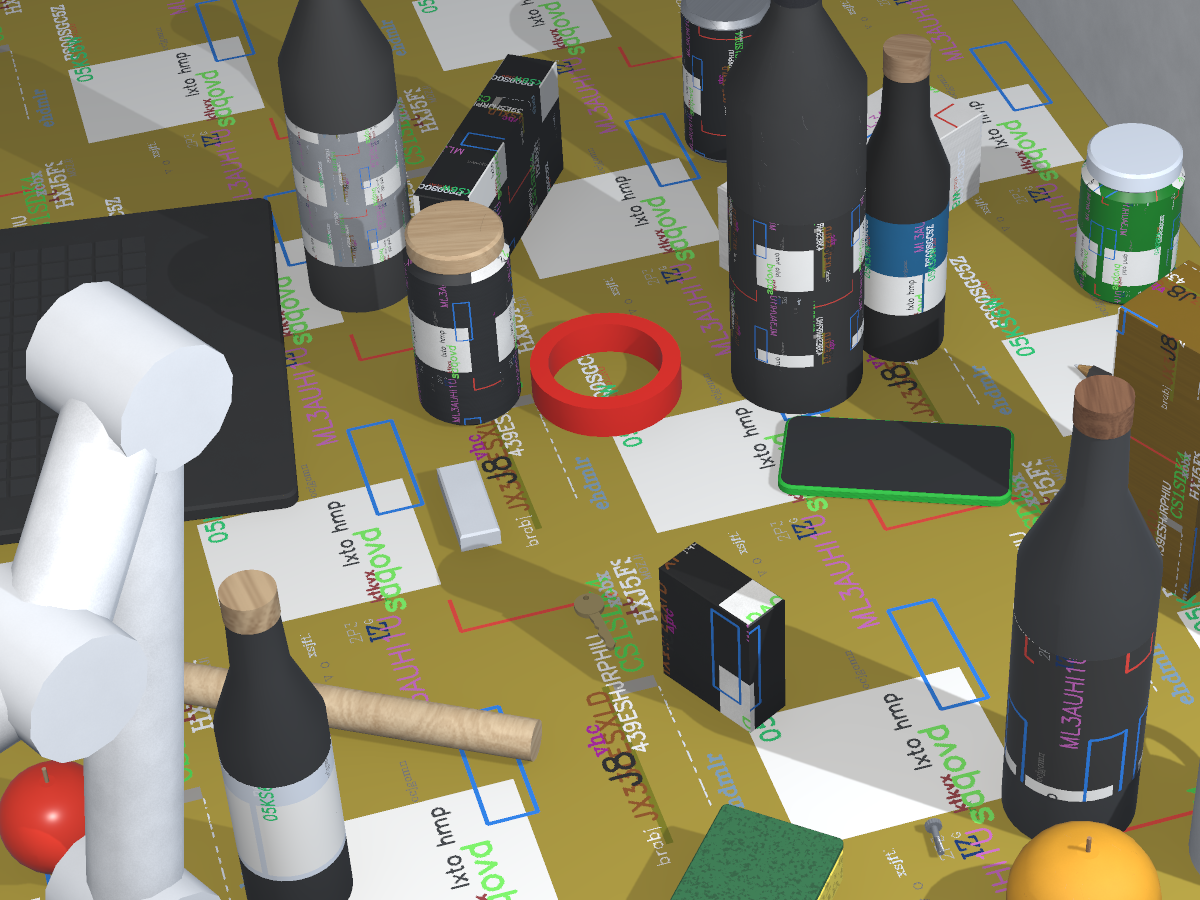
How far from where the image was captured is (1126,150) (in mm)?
1921

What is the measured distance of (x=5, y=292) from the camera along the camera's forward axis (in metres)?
2.02

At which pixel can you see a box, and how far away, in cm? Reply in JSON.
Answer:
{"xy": [503, 147], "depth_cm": 199.0}

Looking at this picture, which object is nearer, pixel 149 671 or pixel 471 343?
pixel 149 671

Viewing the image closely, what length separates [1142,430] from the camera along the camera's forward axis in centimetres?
170.9

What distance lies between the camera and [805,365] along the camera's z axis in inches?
73.91

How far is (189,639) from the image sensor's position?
5.817 ft

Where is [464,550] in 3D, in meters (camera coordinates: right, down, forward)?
(-0.085, 0.063, 1.818)

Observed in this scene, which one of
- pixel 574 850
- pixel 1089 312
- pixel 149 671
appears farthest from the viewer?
pixel 1089 312

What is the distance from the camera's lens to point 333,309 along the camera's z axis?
2.01 meters

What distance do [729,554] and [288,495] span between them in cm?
28.6

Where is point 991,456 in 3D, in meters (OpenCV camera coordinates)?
(0.251, 0.004, 1.852)

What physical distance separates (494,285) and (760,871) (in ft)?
1.49

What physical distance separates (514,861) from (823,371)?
428 mm

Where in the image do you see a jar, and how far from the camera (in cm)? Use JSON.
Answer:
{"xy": [1128, 211], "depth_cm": 191.5}

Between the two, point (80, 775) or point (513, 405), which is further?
point (513, 405)

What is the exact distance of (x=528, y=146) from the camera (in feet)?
6.69

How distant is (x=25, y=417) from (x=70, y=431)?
0.68 m

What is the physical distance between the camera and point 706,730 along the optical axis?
66.77 inches
